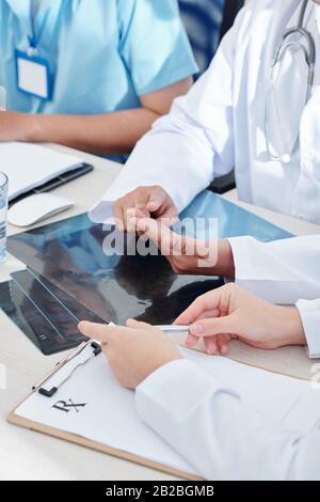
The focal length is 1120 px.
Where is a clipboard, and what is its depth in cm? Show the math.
Pixel: (79, 437)
Endpoints: (38, 383), (201, 480)
Apparent size = sqrt((201 - 38)**2 + (480 - 383)**2) = 190 px
Actual size ~ 22.1 cm
Depth = focal length * actual size / apparent size = 1120 * 22.1 / 190 = 130.3 cm
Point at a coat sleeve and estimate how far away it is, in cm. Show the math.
Pixel: (189, 136)
Endpoints: (95, 210), (244, 8)
Apparent size = sqrt((244 - 95)**2 + (210 - 8)**2) = 251 px
Actual size ~ 44.4 cm
Depth = focal length * actual size / apparent size = 1120 * 44.4 / 251 = 198.1 cm
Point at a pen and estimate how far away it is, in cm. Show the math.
Pixel: (173, 328)
Endpoints: (155, 327), (189, 329)
Apparent size = sqrt((189 - 155)**2 + (329 - 327)**2) = 34 px
Actual size ~ 4.5 cm
Depth = focal length * actual size / apparent size = 1120 * 4.5 / 34 = 148.2 cm
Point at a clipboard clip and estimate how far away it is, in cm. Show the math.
Pixel: (73, 371)
Endpoints: (40, 393), (97, 343)
Apparent size = sqrt((97 - 40)**2 + (393 - 343)**2) = 76 px
Actual size ~ 9.5 cm
Depth = focal length * actual size / apparent size = 1120 * 9.5 / 76 = 140.0 cm
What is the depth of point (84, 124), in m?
2.200
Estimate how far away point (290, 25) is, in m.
1.895
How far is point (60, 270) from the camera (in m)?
1.617
